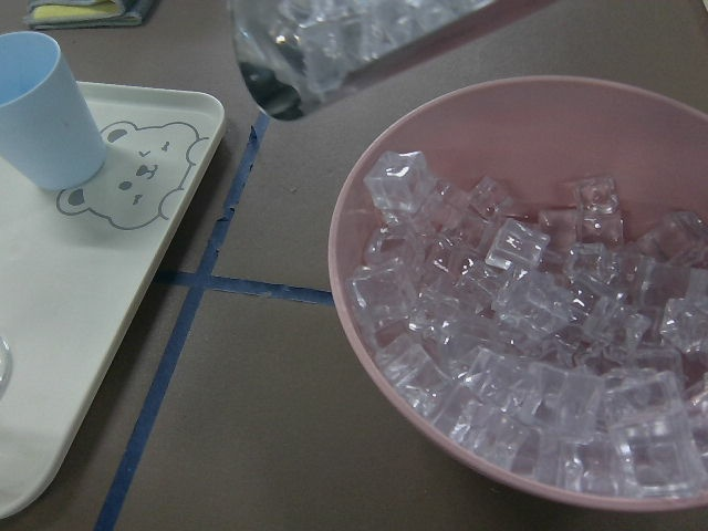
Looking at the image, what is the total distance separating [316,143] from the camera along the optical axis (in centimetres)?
38.2

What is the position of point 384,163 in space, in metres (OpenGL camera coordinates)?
(0.014, 0.051, -0.247)

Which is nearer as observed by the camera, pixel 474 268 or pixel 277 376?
pixel 474 268

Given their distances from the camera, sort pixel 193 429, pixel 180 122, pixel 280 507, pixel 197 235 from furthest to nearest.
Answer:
pixel 180 122, pixel 197 235, pixel 193 429, pixel 280 507

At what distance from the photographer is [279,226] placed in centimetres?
34.4

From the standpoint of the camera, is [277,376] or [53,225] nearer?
[277,376]

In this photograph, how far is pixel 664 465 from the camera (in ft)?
0.604

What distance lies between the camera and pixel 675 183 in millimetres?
259

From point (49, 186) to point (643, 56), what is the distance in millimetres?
464

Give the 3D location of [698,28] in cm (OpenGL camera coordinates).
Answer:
(28.4, 19.9, -42.2)

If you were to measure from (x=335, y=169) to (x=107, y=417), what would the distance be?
21.3 cm

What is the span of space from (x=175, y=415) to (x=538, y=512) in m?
0.192

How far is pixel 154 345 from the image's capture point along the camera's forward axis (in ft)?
0.998

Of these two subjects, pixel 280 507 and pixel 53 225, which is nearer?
pixel 280 507

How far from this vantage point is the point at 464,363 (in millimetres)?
230

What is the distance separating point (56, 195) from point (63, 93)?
0.078 metres

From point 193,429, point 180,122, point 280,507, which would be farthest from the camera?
point 180,122

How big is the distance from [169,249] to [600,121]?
0.268 m

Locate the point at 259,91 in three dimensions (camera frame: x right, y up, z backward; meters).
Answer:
(-0.035, 0.066, -0.190)

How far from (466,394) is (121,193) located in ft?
0.934

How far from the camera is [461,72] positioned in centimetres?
41.2

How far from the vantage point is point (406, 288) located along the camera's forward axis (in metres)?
0.242

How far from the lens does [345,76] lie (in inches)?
7.15
